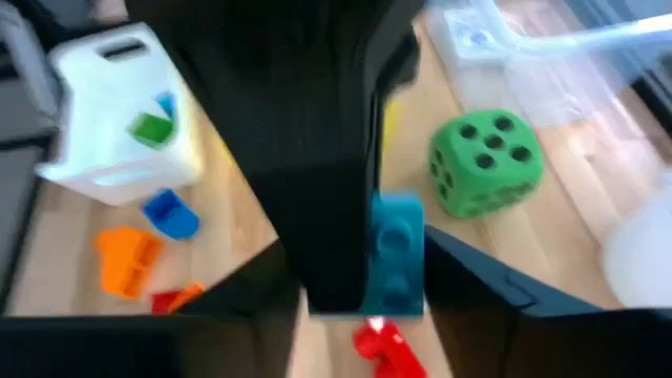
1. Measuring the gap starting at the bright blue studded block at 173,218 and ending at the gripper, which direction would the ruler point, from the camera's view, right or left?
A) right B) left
A)
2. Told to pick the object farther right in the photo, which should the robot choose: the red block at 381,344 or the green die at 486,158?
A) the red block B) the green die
B)
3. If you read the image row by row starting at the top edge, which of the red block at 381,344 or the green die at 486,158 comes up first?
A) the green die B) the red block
A)
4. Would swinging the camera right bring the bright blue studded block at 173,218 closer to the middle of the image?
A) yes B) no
B)
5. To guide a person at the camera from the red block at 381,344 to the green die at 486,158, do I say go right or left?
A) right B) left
A)
